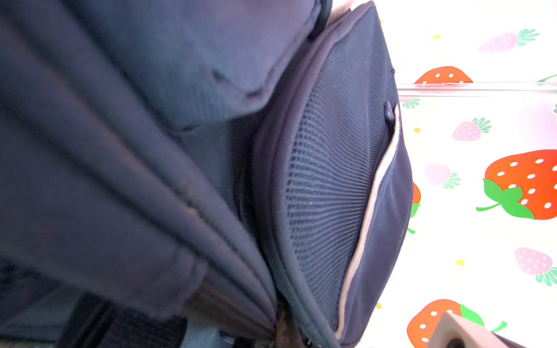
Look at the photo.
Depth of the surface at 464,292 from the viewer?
Around 23.4 inches.
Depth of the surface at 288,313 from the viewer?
Around 3.0 inches.
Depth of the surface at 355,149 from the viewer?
Around 4.6 inches.
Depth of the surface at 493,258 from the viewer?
Around 23.0 inches.
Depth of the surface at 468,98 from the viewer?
Around 27.0 inches.
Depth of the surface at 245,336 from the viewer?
Around 2.5 inches.
